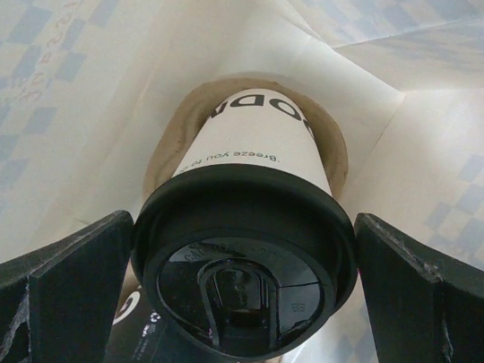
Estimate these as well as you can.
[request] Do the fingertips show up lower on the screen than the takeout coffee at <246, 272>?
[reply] No.
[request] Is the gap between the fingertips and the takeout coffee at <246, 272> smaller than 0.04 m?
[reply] Yes.
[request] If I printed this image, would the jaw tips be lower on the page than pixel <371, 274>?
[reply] No.
